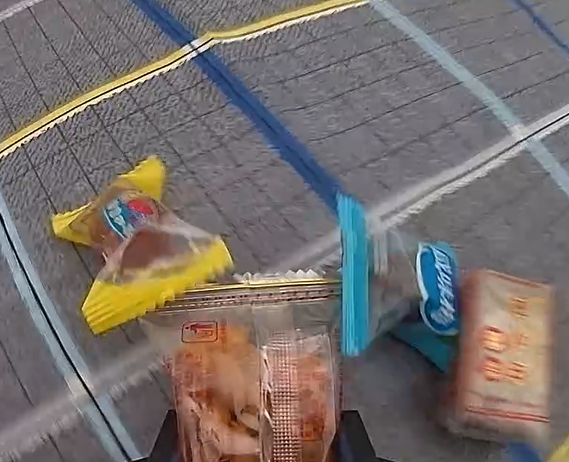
the spot at (411, 90) z distance from camera (inches) = 8
farther of the spot at (337, 173) and the spot at (185, 287) = spot at (337, 173)
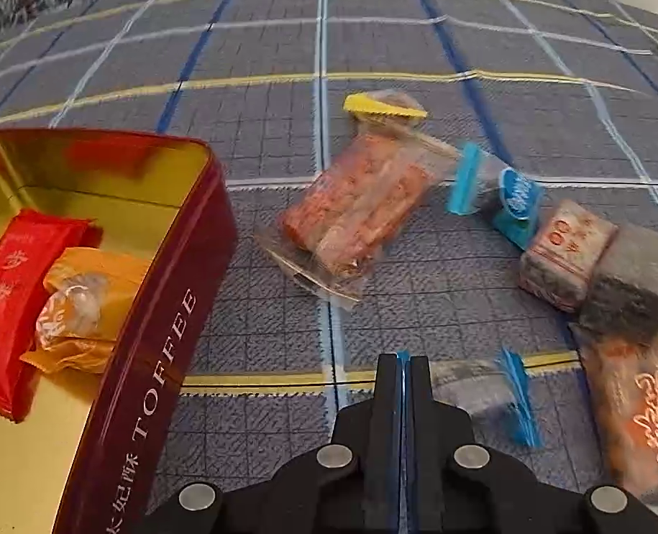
the spot at (338, 289) z distance from camera (inches) = 7
farther of the spot at (265, 33) and the spot at (598, 99) = spot at (265, 33)
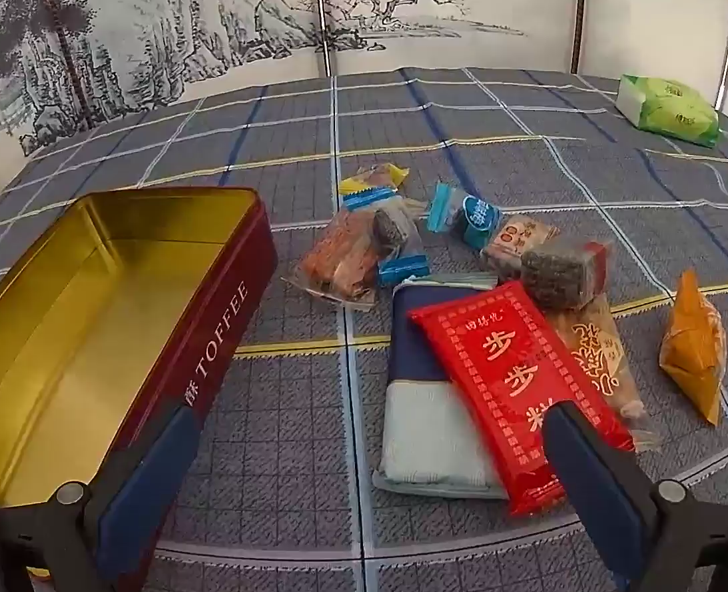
the spot at (242, 138) z distance from camera (inches) = 16
farther of the spot at (433, 581) and the spot at (96, 304) = spot at (96, 304)
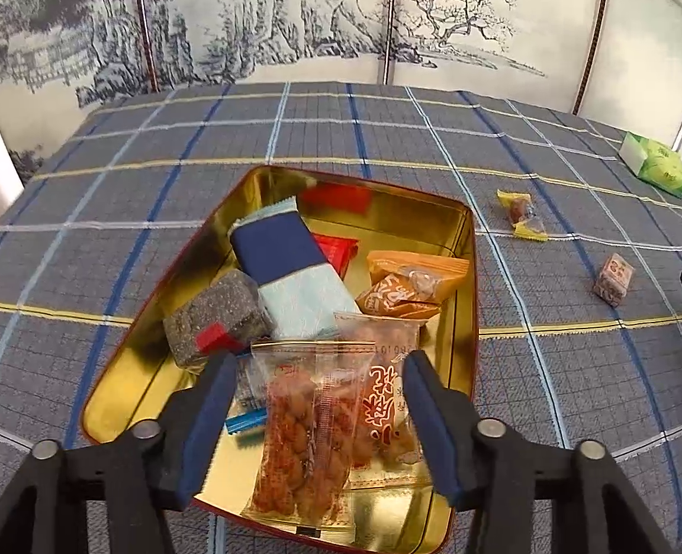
the spot at (514, 30) z distance from camera (inches) = 23
farther of the spot at (58, 296) and the spot at (405, 529) = spot at (58, 296)
